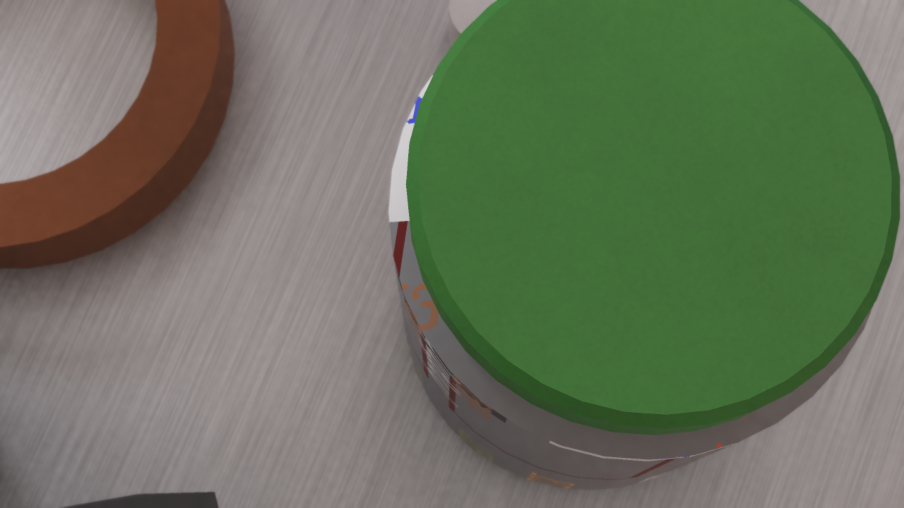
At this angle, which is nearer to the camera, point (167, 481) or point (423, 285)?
point (423, 285)

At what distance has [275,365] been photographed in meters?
0.350

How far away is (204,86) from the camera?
1.116ft

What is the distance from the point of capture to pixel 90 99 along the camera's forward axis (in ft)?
1.196

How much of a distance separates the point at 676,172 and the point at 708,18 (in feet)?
0.088

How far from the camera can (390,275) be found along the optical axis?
0.355 meters

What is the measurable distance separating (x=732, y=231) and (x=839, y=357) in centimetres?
3.3

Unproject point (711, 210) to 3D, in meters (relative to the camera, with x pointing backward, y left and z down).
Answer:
(-0.232, -0.041, -0.007)

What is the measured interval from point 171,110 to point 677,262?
0.153 metres

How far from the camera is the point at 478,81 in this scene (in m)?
0.236

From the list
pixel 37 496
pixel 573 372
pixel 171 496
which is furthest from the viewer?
pixel 37 496

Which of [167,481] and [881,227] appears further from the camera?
[167,481]

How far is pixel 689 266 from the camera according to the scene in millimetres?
230

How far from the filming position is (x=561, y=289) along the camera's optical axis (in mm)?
229

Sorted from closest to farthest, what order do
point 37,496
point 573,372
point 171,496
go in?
point 171,496, point 573,372, point 37,496

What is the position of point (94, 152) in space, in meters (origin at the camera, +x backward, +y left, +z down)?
(-0.337, 0.083, -0.024)

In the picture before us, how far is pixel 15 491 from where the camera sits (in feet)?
1.128

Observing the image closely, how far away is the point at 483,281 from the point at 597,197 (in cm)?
2.3

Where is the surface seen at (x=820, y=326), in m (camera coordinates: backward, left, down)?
(-0.228, -0.058, 0.011)

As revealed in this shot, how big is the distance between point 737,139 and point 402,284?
6.1cm

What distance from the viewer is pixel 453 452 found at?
1.136ft

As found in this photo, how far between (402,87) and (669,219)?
0.482 feet
